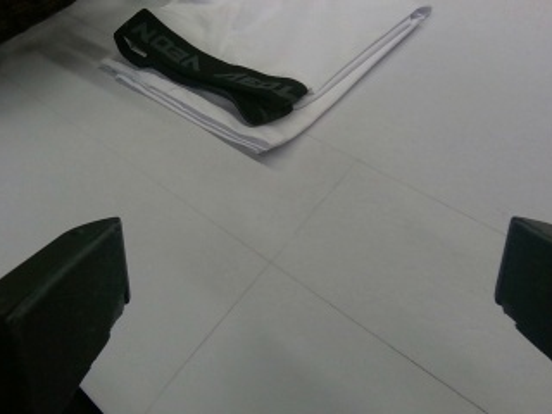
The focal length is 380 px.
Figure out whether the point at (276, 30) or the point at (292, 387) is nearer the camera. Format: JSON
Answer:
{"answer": "point at (292, 387)"}
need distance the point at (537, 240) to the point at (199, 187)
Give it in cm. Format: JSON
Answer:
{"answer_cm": 19.8}
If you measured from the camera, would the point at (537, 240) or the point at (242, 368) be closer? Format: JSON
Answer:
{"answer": "point at (537, 240)"}
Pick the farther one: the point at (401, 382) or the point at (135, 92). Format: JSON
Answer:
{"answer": "point at (135, 92)"}
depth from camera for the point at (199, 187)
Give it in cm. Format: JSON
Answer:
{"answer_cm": 24.6}
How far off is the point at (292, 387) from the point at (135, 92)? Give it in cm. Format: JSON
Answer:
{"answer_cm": 25.0}
